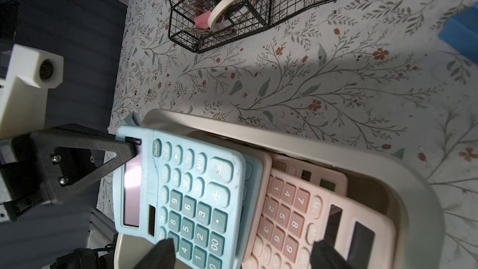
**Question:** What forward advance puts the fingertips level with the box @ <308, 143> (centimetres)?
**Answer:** 5.1 centimetres.

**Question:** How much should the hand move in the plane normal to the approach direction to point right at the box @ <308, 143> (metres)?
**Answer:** The gripper should go 0.040 metres to the right and 0.026 metres up.

